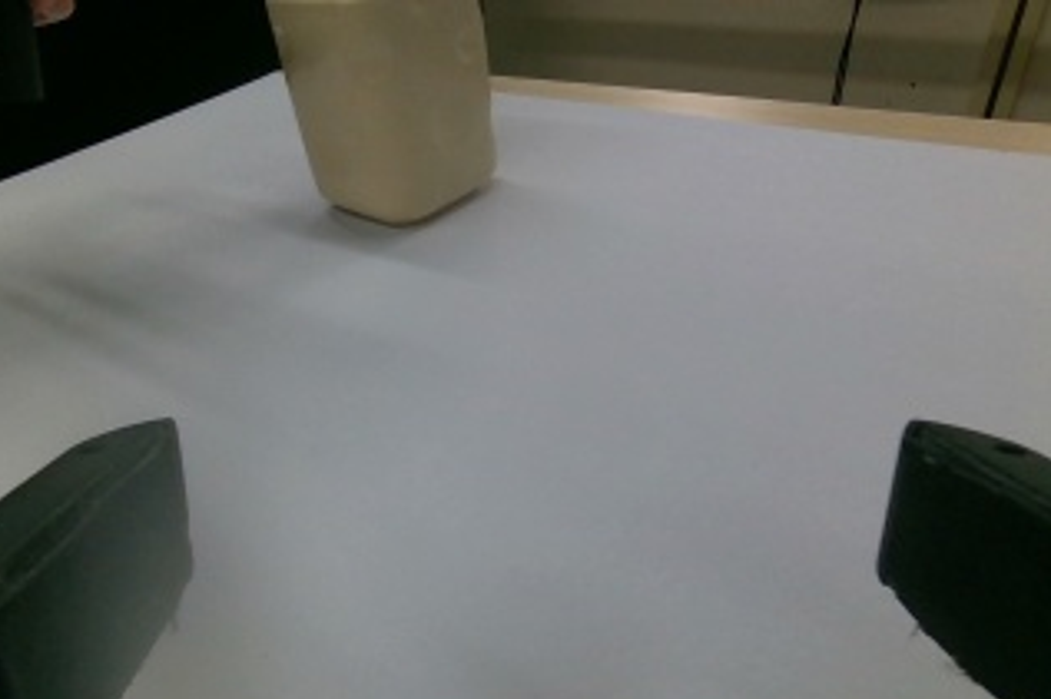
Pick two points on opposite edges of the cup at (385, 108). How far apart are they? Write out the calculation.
Physical size ≈ 9.8 cm
Edges: (296, 116), (487, 100)
Apparent size = √((487 - 296)² + (116 - 100)²) = 192 px
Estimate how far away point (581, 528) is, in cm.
20.7
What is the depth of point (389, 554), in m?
0.209
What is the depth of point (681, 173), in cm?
38.2
